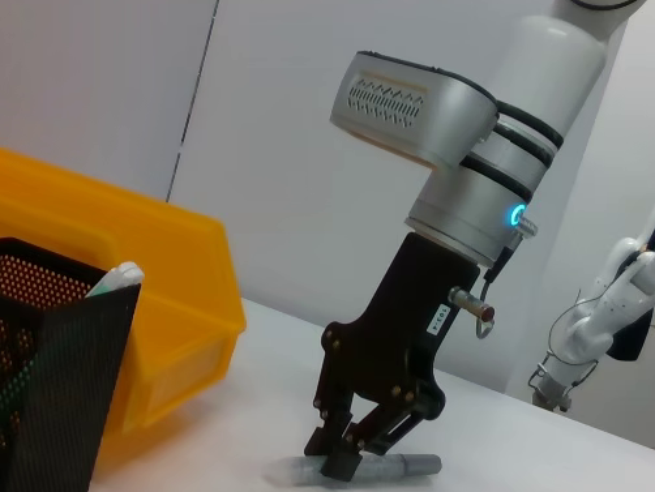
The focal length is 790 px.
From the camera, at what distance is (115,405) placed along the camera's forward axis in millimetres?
390

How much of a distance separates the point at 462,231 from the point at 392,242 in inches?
14.65

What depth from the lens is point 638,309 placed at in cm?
176.1

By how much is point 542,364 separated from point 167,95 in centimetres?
145.4

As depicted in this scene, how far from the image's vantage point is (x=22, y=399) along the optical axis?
0.298 meters

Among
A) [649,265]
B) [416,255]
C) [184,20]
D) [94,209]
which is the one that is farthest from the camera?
[649,265]

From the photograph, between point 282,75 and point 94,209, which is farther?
point 282,75

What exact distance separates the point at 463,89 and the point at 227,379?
306 mm

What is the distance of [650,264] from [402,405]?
145.9cm

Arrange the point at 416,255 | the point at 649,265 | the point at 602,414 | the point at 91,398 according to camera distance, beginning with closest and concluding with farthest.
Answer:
the point at 91,398, the point at 416,255, the point at 649,265, the point at 602,414

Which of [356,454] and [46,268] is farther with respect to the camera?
[356,454]

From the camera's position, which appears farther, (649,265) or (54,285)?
(649,265)

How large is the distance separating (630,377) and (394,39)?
1.724 metres

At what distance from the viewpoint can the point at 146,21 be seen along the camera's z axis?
0.734m

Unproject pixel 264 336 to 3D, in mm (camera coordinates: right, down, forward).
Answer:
(-57, 82, 718)

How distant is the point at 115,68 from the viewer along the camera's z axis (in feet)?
2.331

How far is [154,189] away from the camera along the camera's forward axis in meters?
0.852

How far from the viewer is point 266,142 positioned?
2.725ft

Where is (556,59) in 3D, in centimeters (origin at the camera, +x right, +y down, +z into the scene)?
(12.4, -10.1, 43.2)

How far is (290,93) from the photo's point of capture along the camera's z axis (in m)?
0.819

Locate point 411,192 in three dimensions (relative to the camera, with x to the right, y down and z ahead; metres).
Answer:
(0.084, -0.054, 0.793)

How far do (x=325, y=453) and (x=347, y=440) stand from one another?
18mm

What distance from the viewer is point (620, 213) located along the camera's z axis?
2312 mm
